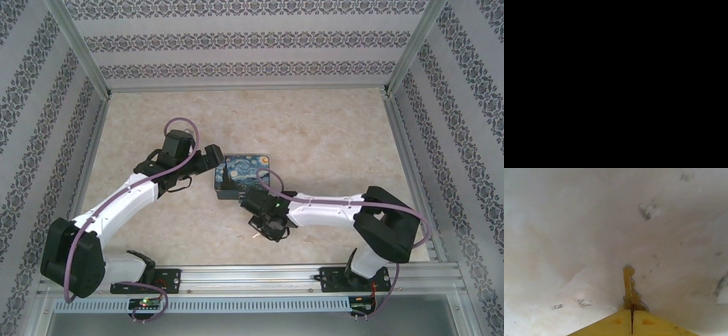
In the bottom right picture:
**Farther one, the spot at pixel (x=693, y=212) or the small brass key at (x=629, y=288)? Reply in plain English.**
The small brass key at (x=629, y=288) is the more distant one.

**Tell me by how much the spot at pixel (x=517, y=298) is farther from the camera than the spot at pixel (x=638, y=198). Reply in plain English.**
The gap is 4.5 centimetres.

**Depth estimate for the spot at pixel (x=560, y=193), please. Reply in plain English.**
Around 7.9 centimetres.

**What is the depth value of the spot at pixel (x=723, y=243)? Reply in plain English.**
Looks like 6.9 centimetres.

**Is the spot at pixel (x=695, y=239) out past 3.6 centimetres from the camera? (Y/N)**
Y

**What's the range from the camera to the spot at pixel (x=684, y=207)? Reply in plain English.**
Around 6.8 centimetres.

